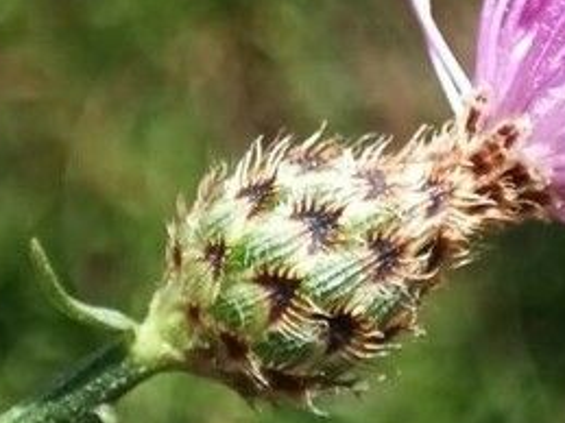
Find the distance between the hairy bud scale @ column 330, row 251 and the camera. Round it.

4 in

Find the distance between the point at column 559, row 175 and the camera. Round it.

4 in

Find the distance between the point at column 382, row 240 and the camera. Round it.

4 in

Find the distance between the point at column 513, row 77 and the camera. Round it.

4 in

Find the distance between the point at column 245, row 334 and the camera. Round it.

4 in

